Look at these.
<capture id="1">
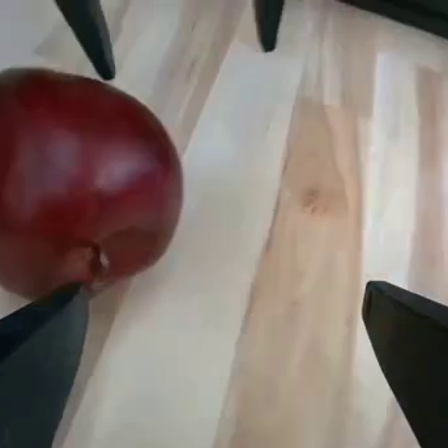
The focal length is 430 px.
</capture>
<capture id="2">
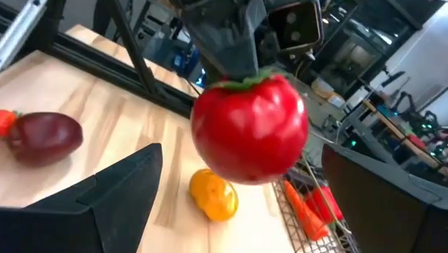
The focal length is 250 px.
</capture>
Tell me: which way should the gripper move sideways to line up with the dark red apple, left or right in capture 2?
Left.
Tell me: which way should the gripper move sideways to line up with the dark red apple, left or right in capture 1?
Left.
